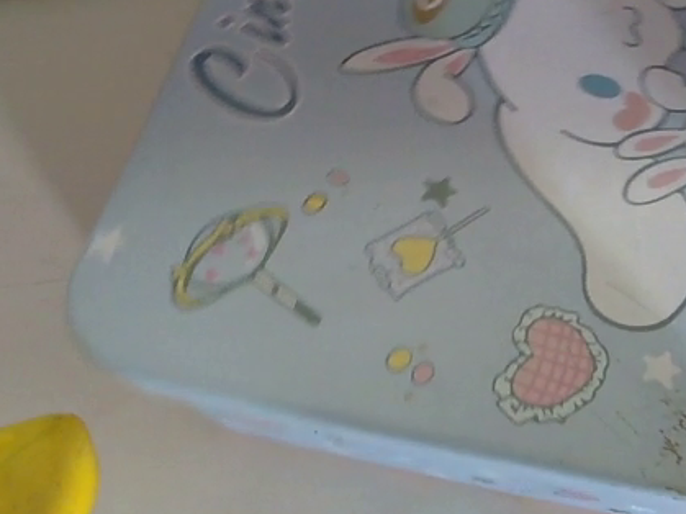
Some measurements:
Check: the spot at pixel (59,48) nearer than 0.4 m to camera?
Yes

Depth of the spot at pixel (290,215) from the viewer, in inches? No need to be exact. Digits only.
4

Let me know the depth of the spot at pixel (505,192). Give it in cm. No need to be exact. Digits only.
11

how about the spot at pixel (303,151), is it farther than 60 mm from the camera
Yes

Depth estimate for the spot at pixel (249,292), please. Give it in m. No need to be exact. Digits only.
0.11

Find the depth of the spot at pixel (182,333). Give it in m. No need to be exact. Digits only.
0.10

